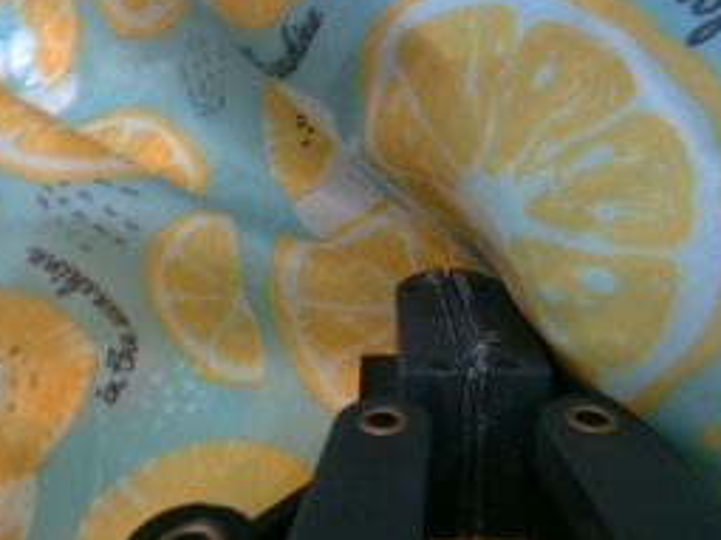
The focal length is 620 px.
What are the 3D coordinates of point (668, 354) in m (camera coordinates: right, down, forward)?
(0.036, 0.010, 0.069)

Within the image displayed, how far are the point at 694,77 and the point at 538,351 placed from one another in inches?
1.55

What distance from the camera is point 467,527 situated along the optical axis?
0.271 feet

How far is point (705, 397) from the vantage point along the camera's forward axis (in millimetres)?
67

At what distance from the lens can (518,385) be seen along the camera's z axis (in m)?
0.078

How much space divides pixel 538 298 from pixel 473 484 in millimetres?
27

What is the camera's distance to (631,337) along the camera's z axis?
72 mm

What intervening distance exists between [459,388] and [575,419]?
15 millimetres

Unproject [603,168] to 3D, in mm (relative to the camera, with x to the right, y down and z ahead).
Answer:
(31, -13, 76)

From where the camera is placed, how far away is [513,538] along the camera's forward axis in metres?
0.082

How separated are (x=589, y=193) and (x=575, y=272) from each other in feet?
0.034

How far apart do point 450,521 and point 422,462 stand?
2.4 cm

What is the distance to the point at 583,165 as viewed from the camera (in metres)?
0.078

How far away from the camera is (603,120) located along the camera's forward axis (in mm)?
77

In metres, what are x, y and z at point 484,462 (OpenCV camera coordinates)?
(0.017, 0.026, 0.080)

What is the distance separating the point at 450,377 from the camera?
78mm

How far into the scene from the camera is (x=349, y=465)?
6.4 centimetres
